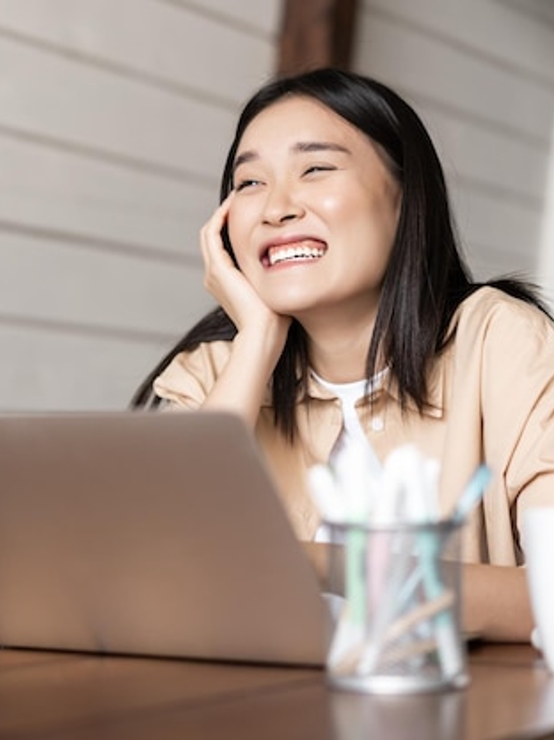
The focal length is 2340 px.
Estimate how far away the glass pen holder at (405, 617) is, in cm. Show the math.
Endpoints: (397, 525), (397, 693)
Real size ≈ 8.8 cm
Apparent size = 693 − 525 = 168 px
Distance from the camera = focal length × real size ÷ apparent size = 2340 × 8.8 ÷ 168 = 122.6 cm
